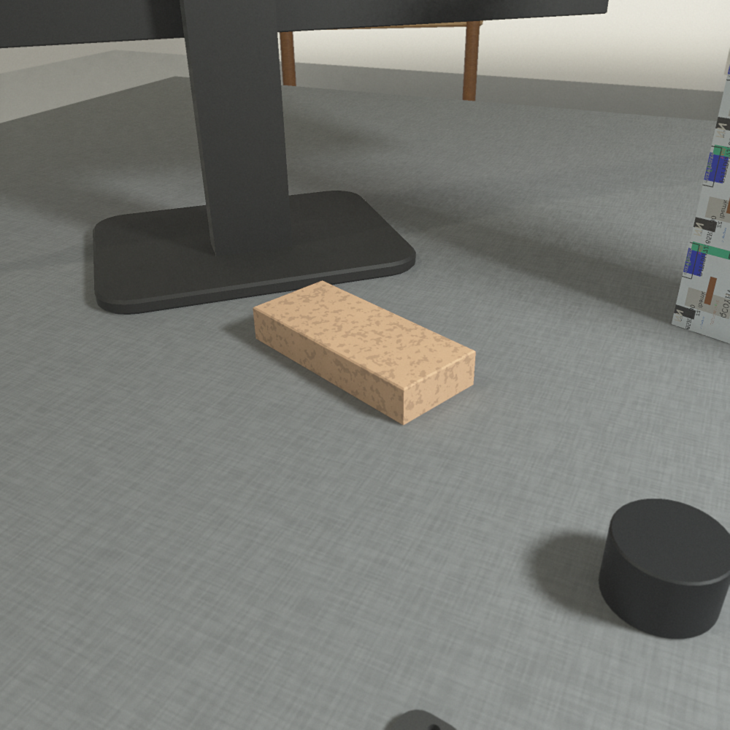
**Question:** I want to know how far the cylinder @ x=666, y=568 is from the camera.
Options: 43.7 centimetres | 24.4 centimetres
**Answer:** 24.4 centimetres

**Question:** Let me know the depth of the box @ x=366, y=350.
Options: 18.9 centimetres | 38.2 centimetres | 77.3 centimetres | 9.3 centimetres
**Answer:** 38.2 centimetres

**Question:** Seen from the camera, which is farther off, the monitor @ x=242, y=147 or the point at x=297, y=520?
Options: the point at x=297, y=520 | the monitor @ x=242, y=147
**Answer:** the monitor @ x=242, y=147

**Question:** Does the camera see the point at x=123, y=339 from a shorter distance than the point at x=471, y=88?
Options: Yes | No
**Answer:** Yes

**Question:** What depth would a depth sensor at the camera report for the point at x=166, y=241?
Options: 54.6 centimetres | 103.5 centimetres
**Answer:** 54.6 centimetres

